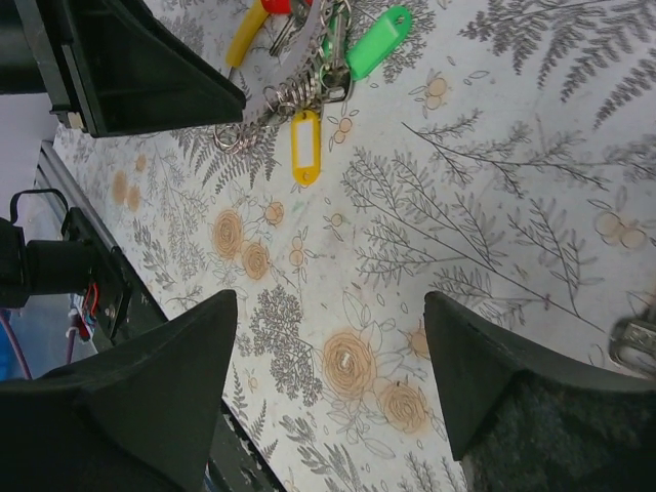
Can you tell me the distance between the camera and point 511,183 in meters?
0.183

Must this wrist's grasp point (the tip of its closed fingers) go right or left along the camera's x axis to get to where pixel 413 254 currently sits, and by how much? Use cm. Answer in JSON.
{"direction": "right", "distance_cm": 4.4}

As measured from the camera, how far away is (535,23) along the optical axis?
0.584 feet

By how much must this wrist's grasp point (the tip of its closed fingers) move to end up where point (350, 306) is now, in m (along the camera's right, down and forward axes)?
(0.012, 0.015, 0.091)

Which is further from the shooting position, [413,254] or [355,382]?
[355,382]

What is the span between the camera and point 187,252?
0.357m

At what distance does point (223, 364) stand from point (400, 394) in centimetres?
11.9

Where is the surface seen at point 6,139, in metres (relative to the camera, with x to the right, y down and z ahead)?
(-0.505, -0.172, 0.616)

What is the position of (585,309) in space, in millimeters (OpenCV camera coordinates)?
(104, 24, 163)

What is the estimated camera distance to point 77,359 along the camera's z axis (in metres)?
0.515

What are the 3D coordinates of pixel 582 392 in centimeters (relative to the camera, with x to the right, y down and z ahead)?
(3.6, 2.0, 5.7)

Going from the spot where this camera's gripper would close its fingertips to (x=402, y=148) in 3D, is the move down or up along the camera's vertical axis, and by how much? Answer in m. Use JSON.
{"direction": "up", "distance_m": 0.075}

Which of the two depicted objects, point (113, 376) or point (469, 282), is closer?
point (113, 376)

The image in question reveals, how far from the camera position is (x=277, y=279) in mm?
282

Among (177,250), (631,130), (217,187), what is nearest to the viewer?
(631,130)

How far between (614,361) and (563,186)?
7.4 centimetres

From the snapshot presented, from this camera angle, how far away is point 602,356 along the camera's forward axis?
0.159 m

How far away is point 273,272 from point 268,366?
0.221ft

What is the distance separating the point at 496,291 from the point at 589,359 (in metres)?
0.045

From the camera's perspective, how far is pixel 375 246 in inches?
9.05

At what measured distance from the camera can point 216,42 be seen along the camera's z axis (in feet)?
1.102

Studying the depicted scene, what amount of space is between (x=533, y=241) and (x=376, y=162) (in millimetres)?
96

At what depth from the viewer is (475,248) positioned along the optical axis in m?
0.193

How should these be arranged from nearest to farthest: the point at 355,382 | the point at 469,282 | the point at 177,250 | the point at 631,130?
the point at 631,130
the point at 469,282
the point at 355,382
the point at 177,250

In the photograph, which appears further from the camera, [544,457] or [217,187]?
[217,187]

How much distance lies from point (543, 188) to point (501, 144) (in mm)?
29

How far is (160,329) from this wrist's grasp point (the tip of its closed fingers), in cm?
6.4
